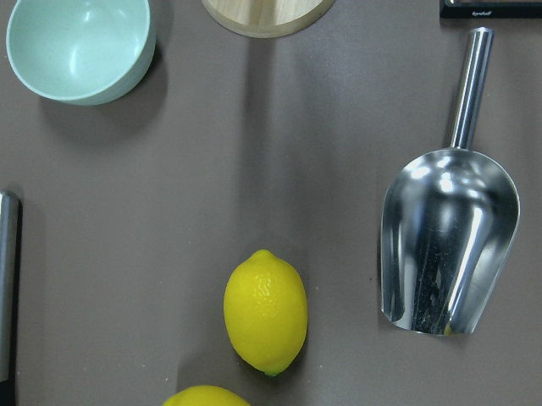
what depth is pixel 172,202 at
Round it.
36 centimeters
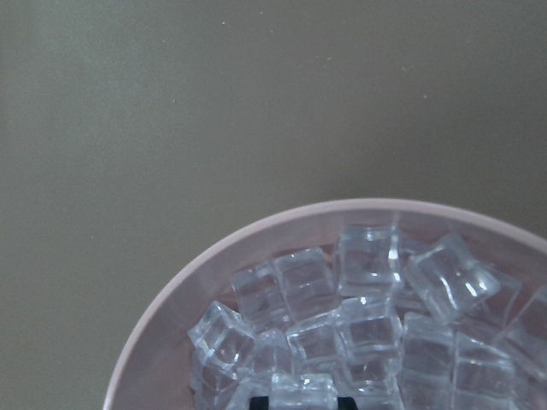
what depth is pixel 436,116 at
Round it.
22 centimeters
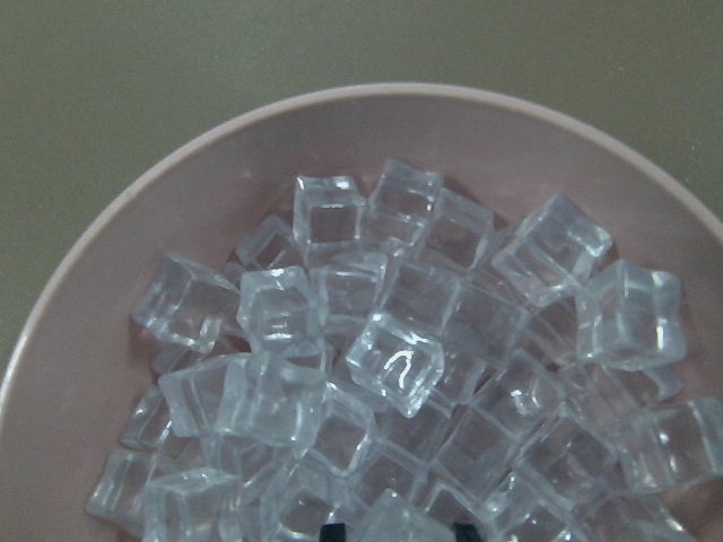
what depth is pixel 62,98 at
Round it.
27 centimeters
